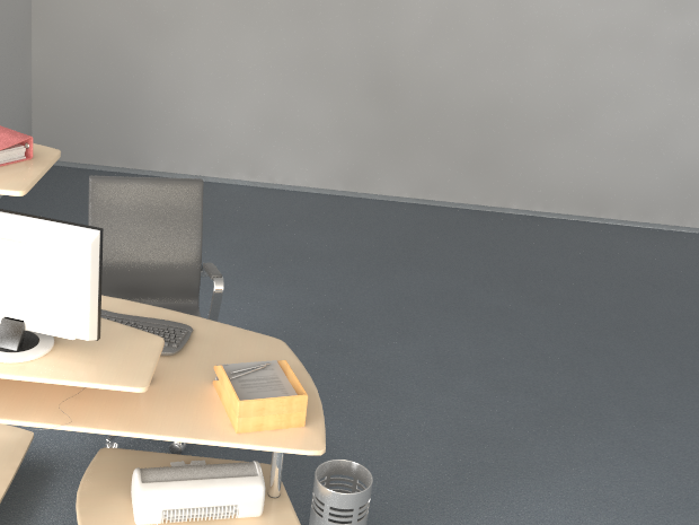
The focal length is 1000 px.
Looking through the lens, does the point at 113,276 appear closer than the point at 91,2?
Yes

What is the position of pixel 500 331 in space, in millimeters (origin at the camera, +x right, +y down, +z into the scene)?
(848, 387, 5694)

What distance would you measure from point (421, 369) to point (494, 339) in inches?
24.5

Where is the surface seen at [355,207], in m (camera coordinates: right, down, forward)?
(0.04, -0.41, 7.35)

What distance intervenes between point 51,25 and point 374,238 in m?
2.80

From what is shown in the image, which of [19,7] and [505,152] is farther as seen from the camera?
[505,152]

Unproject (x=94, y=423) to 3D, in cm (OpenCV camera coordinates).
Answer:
(-78, 49, 306)

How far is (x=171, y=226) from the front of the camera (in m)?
4.28

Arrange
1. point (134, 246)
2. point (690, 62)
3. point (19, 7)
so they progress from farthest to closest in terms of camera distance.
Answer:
point (690, 62), point (19, 7), point (134, 246)

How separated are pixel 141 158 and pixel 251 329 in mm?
2604

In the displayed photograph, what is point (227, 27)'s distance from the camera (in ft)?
23.3

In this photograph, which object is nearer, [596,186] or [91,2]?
[91,2]

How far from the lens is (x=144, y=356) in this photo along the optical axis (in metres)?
3.16

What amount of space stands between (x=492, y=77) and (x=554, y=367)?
8.73 feet

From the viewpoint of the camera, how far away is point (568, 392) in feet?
16.8

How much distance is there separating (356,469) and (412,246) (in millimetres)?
3198

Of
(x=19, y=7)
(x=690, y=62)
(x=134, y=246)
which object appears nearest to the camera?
(x=134, y=246)

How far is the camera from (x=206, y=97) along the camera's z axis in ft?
23.9

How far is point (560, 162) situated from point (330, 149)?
5.63 feet

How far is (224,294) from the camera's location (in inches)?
226

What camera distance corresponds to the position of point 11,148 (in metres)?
2.95

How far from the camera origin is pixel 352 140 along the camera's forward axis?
7414 mm

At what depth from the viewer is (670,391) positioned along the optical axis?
17.3 feet
